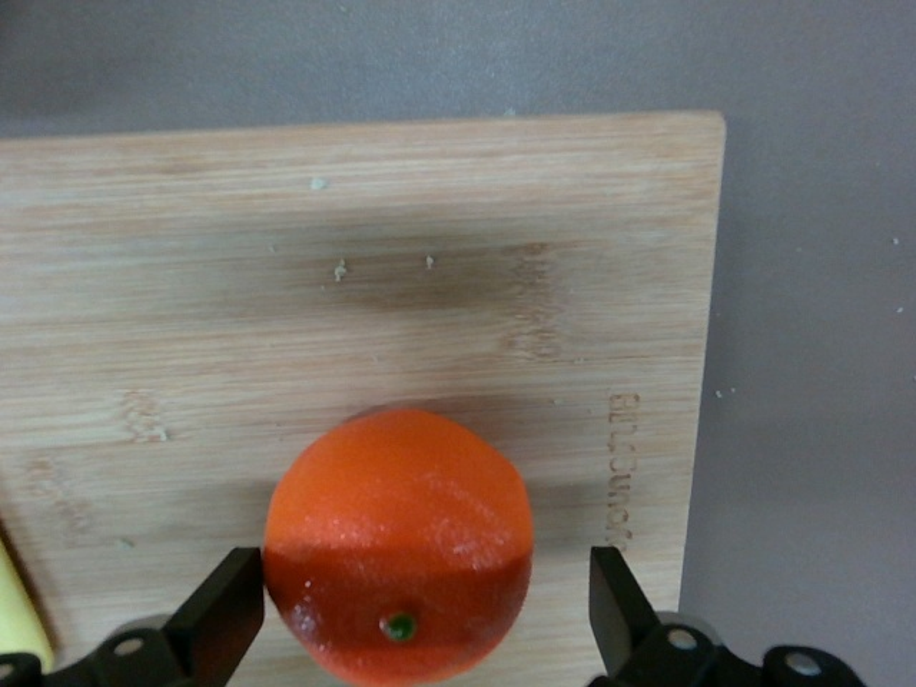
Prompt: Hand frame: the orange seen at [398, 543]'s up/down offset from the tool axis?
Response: up: 19 mm

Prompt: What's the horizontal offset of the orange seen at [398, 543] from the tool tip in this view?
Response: left: 5 mm

